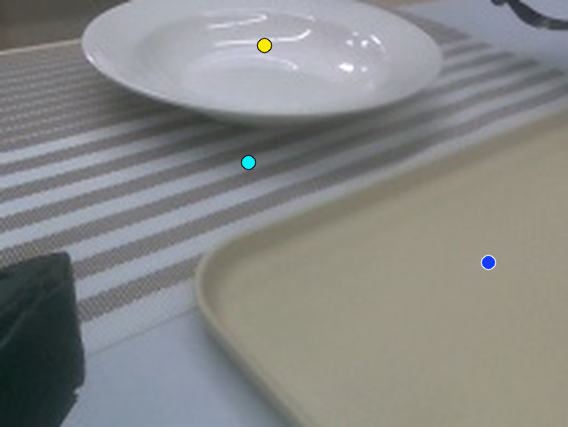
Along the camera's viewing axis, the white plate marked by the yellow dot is 421 mm out.
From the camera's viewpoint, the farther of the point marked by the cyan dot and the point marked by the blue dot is the point marked by the cyan dot.
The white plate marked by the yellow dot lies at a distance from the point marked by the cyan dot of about 145 mm.
